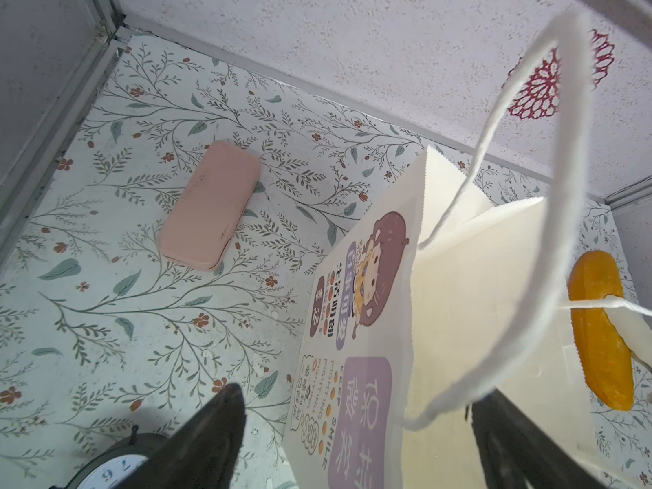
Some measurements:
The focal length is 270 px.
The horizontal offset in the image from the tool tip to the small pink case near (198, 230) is 194 millimeters left.
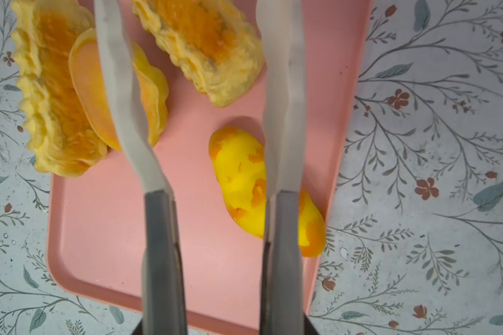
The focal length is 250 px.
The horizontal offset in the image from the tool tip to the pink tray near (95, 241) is 133 millimeters left.
